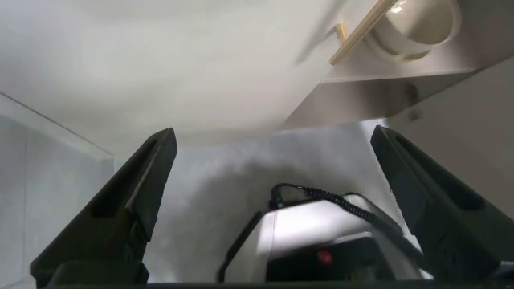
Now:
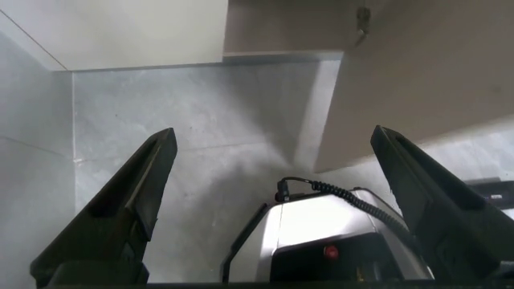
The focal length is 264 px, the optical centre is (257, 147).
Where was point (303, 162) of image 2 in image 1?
hidden
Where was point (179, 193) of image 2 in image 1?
hidden
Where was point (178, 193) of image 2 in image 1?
hidden
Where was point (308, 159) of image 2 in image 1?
hidden
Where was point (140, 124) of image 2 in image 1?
[181, 203]
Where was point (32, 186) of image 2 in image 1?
out of view
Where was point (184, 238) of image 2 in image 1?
out of view
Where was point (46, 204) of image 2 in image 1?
out of view
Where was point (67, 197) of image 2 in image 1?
out of view
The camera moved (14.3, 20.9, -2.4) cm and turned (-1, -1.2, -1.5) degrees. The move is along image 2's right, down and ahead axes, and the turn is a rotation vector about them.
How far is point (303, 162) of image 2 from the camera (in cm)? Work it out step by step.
Match in image 1: hidden, so can't triangulate
Depth by eye ≈ 84.9 cm
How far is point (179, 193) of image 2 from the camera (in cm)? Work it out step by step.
Match in image 1: hidden, so can't triangulate
Depth by eye ≈ 76.0 cm
